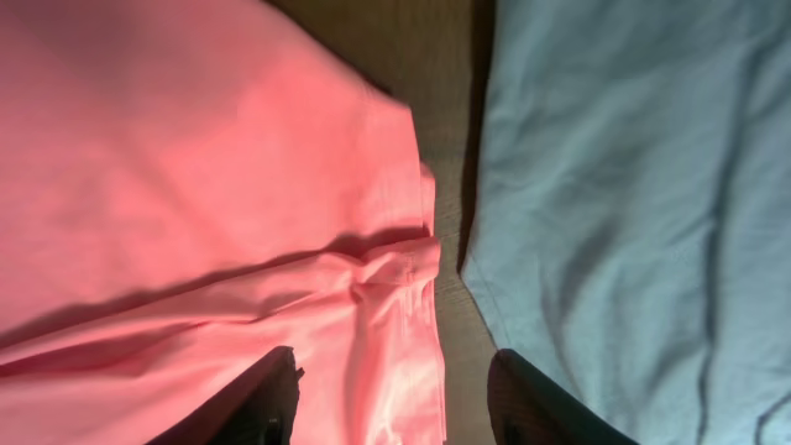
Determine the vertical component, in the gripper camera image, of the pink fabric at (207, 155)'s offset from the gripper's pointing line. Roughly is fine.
1 inch up.
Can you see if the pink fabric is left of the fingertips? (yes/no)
Yes.
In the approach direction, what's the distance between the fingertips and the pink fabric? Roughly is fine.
4 inches.
